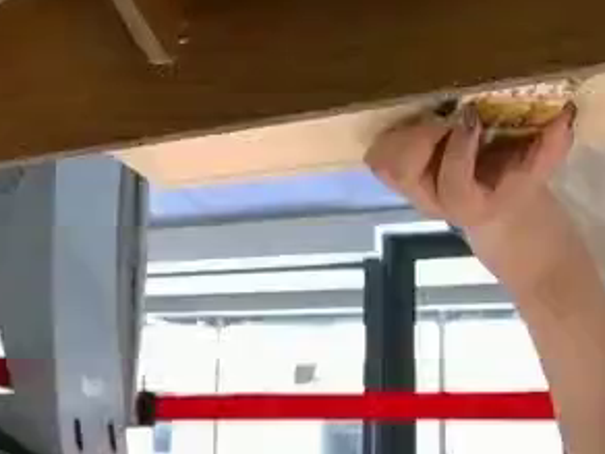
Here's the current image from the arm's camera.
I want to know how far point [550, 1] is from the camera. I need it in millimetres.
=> 145 mm
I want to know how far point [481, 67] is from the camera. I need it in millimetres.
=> 145 mm
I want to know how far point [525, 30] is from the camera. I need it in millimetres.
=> 144 mm
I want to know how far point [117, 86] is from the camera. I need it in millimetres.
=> 166 mm
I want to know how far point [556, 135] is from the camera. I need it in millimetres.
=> 536 mm
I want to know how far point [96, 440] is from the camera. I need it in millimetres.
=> 1274 mm
